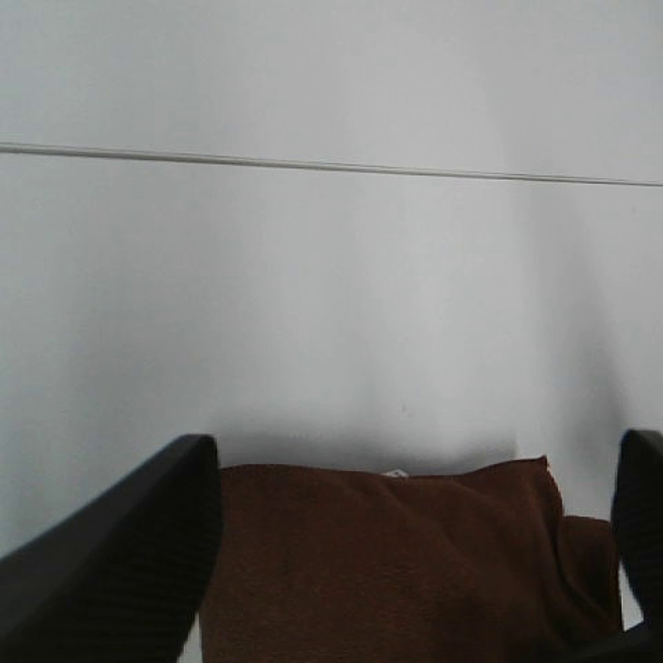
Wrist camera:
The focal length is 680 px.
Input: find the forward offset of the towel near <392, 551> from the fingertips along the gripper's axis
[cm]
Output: 11.4
